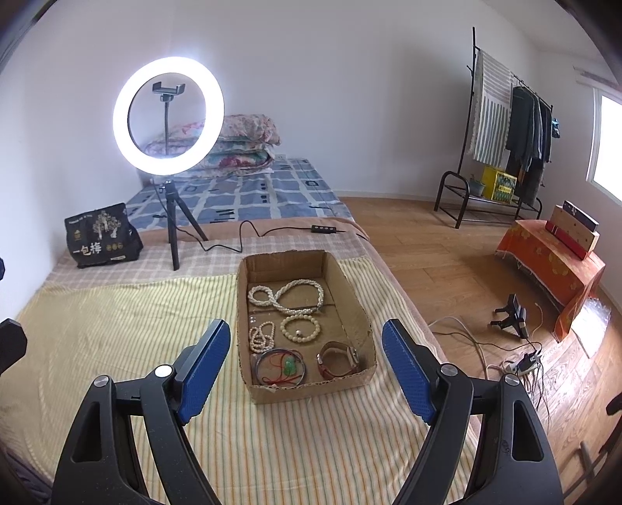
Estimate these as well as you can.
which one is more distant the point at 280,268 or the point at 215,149 point at 215,149
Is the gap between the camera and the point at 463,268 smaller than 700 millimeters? no
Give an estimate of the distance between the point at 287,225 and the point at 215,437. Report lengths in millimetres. 562
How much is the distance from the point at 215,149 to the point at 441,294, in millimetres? 1292
